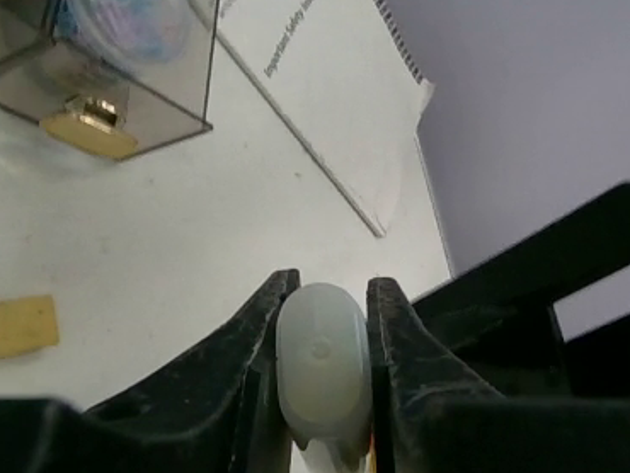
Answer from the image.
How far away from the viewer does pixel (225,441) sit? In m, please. 0.066 meters
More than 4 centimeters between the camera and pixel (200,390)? Yes
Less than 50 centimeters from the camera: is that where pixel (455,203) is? No
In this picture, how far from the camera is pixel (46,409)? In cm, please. 3.7 centimeters
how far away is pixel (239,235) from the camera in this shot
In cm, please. 40.2 centimeters
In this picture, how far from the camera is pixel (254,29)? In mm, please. 440 millimeters
